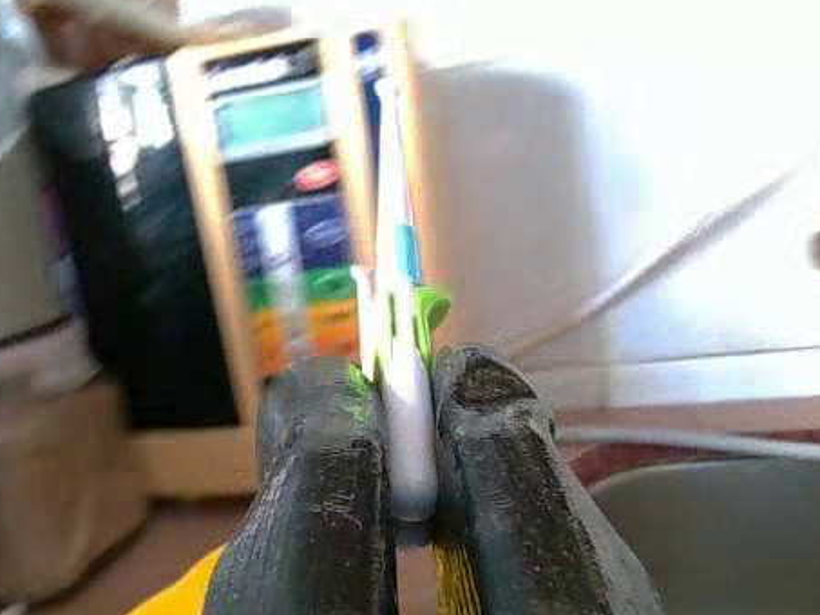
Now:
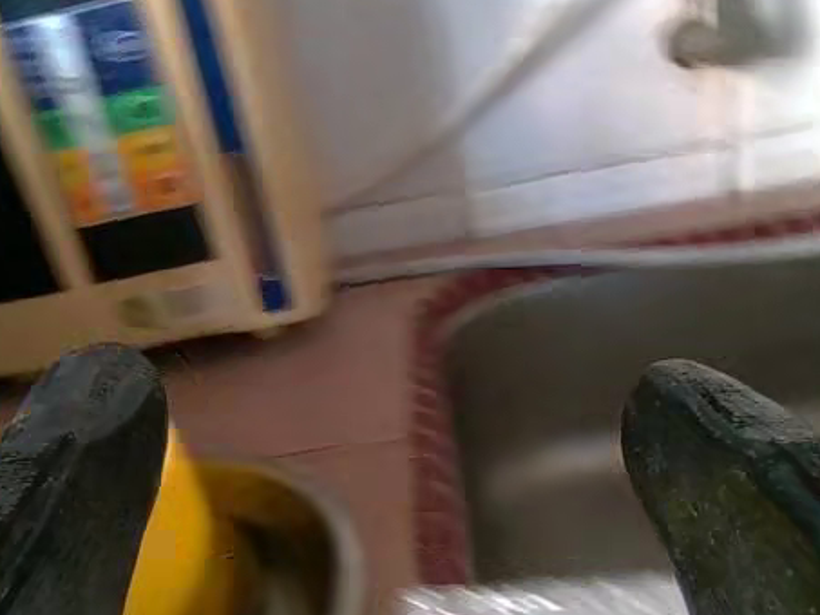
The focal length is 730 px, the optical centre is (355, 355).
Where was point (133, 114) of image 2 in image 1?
[325, 287]
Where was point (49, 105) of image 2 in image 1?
[259, 276]
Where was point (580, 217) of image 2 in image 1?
[717, 400]
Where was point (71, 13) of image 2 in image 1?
[290, 206]
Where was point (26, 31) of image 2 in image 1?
[252, 218]
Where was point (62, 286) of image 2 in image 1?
[243, 422]
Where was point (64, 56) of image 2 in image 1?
[278, 239]
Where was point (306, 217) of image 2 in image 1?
hidden
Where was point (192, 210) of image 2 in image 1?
hidden
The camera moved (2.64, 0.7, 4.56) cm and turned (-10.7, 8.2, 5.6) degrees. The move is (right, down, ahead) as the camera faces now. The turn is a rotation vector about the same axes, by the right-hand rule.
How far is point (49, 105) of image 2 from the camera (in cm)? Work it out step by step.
Same point in image 1: (259, 276)
Lens distortion: small
With the camera's turn undone = (259, 276) rotated by (10.7, -8.2, -5.6) degrees = (129, 145)
Disparity in x = 129 - 49 = 80 px
Pixels from centre = 129 - 355 = -226 px
Depth = (focal length * move right - pixels from centre * move ahead) / disparity = (730 * 2.64 - (-226) * 4.56) / 80 = (1927.2 - (-1030.56)) / 80 = 2957.76 / 80 = 37.0 cm
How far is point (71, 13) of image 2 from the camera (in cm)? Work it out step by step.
Same point in image 1: (290, 206)
Lens distortion: small
With the camera's turn undone = (290, 206) rotated by (10.7, -8.2, -5.6) degrees = (153, 64)
Disparity in x = 153 - 71 = 82 px
Pixels from centre = 153 - 355 = -202 px
Depth = (focal length * move right - pixels from centre * move ahead) / disparity = (730 * 2.64 - (-202) * 4.56) / 82 = (1927.2 - (-921.12)) / 82 = 2848.32 / 82 = 34.7 cm
